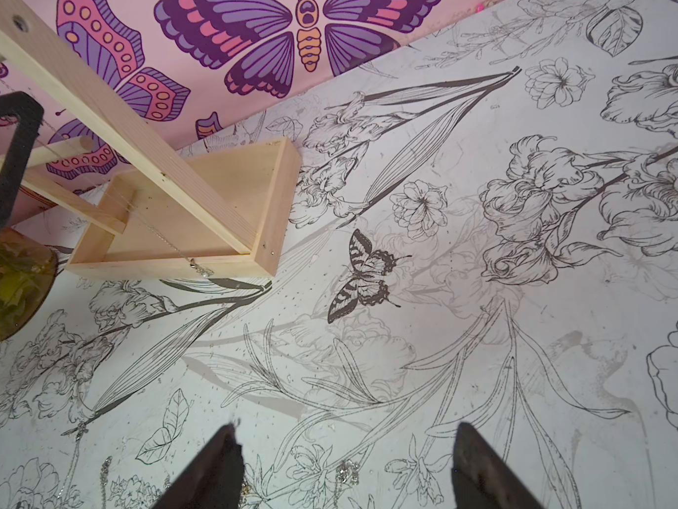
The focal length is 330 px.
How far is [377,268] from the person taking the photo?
0.310 m

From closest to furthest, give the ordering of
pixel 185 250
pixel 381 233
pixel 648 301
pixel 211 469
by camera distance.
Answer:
pixel 211 469 < pixel 648 301 < pixel 381 233 < pixel 185 250

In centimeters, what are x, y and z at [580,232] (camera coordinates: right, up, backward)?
(18.8, 1.6, -25.6)

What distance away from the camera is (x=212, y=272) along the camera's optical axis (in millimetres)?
370

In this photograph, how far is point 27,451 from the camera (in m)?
0.369

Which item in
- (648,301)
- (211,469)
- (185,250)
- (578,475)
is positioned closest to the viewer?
(211,469)

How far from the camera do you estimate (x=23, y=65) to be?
176 millimetres

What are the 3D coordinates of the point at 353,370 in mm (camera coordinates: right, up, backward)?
(12, -90, -275)

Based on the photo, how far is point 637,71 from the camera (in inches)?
11.74

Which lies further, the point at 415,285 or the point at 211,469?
the point at 415,285

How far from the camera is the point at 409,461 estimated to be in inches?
9.12

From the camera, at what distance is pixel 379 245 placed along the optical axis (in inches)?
12.57

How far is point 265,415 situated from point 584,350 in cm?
24.7

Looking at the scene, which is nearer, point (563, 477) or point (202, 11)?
point (563, 477)

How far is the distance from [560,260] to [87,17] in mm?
579

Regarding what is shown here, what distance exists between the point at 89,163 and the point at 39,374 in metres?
0.331

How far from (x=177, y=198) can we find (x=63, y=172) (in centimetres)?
48.8

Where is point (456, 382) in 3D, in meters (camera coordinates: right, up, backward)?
(0.086, -0.088, -0.243)

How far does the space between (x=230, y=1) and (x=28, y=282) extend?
0.465 m

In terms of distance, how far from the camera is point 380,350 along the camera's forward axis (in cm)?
27.5

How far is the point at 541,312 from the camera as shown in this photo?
0.242 metres

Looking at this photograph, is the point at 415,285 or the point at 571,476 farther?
the point at 415,285

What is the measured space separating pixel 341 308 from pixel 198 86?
395mm
